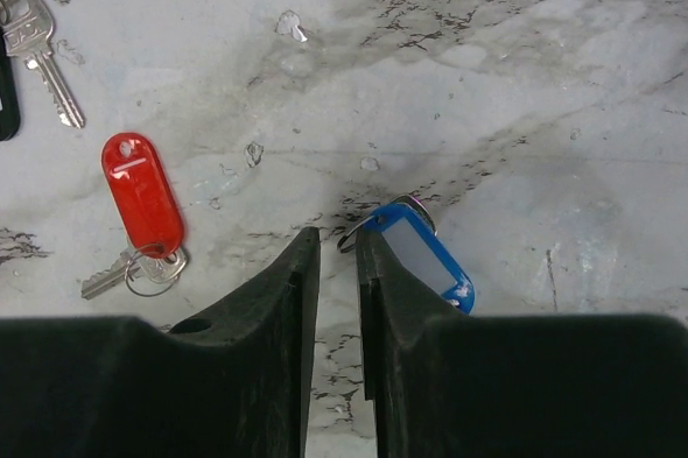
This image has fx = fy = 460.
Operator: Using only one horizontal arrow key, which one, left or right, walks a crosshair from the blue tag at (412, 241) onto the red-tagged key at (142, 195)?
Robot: left
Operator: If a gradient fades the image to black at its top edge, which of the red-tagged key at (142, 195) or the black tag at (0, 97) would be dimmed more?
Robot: the black tag
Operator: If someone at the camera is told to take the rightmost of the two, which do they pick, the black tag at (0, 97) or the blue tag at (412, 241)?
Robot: the blue tag
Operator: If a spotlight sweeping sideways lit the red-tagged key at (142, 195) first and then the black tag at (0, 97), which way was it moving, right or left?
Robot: left
